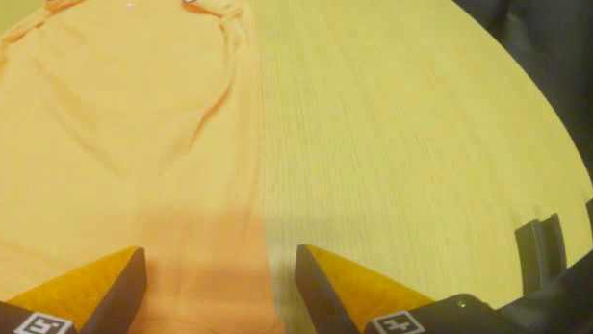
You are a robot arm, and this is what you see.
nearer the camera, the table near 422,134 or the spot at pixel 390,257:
The spot at pixel 390,257.
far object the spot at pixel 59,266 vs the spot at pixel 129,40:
The spot at pixel 129,40.
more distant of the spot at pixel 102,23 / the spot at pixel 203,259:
The spot at pixel 102,23.
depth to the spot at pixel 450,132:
26 centimeters.
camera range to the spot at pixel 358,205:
21 centimeters.
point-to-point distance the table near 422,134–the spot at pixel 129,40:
30 centimeters.
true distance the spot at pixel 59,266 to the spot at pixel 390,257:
20 centimeters.
